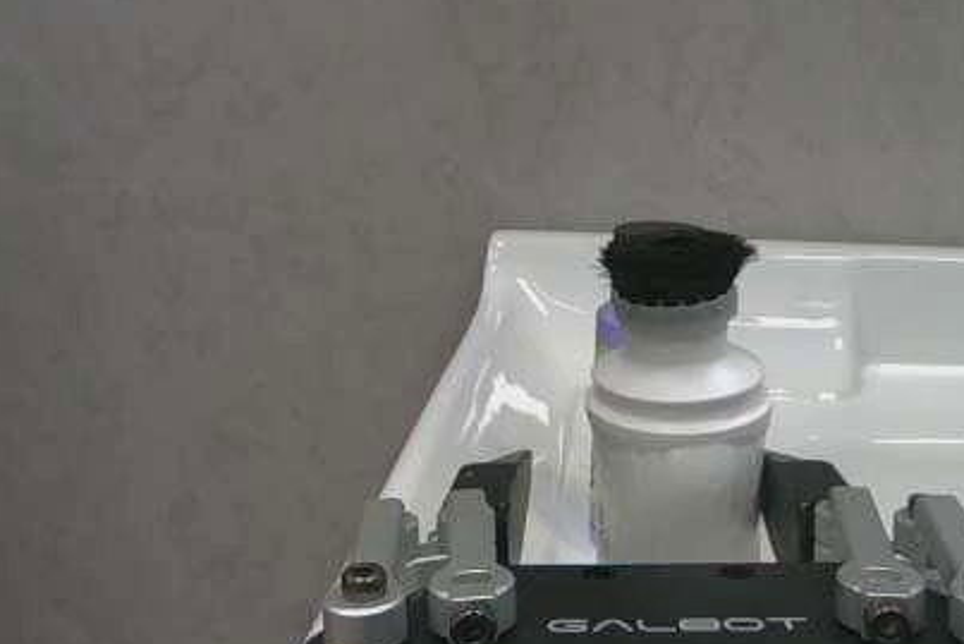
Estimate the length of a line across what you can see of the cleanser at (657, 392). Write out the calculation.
Physical span ≈ 3.8 cm
Edges: (589, 392), (766, 392)
Span in the image = 766 - 589 = 177 px
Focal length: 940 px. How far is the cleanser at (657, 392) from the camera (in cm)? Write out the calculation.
Depth = focal length · physical span / span in the image = 940 · 3.8 / 177 = 20.2 cm
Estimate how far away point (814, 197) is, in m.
0.57
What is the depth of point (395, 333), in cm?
59.4
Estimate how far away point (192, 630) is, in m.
0.65
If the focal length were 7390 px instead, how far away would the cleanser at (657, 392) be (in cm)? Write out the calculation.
Depth = focal length · physical span / span in the image = 7390 · 3.8 / 177 = 158.7 cm
